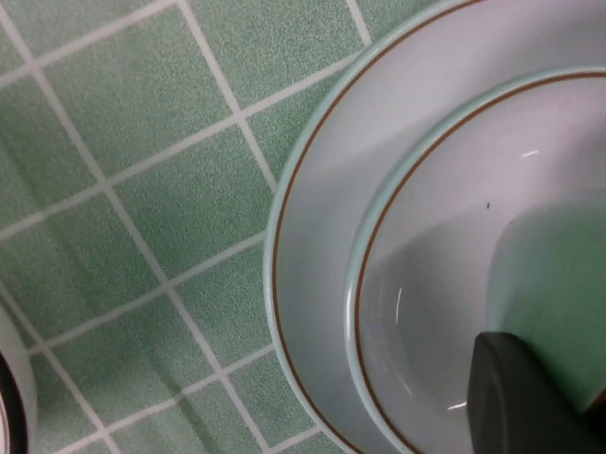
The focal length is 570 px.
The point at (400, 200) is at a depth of 19 centimeters.
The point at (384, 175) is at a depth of 18 centimeters.
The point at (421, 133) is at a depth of 18 centimeters.
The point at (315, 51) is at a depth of 18 centimeters.
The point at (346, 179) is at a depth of 18 centimeters.
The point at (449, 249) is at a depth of 20 centimeters.
